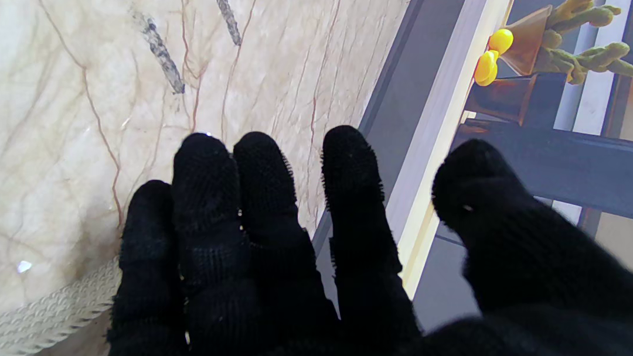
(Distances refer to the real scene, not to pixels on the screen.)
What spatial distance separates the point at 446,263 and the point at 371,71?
0.28 metres

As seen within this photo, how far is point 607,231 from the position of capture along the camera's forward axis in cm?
34.4

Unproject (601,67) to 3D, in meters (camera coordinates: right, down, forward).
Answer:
(0.342, -0.133, 0.402)

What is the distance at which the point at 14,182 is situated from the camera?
11.7cm

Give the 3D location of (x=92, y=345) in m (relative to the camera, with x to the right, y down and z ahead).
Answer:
(-0.128, 0.096, 0.173)

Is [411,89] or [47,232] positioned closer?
[47,232]

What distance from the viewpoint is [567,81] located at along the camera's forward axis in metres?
0.41

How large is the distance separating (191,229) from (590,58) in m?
0.52

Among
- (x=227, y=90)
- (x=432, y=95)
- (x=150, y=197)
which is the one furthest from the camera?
(x=432, y=95)

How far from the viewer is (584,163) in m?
0.37

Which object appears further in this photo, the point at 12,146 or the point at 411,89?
the point at 411,89

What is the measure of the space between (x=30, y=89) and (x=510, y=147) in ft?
1.49

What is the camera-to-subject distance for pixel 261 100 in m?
0.25

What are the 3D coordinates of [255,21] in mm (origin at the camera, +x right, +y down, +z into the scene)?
(-42, -107, 218)

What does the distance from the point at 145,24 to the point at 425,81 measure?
1.395 ft

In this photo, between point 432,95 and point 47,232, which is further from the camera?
point 432,95

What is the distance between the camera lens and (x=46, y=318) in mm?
128

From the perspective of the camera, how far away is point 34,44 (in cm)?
11.1

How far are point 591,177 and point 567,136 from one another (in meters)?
0.05

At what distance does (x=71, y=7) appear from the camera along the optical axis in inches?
4.65

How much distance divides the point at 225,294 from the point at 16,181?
107 mm

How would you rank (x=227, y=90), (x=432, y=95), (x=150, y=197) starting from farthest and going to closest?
(x=432, y=95) > (x=227, y=90) > (x=150, y=197)

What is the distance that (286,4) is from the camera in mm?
244
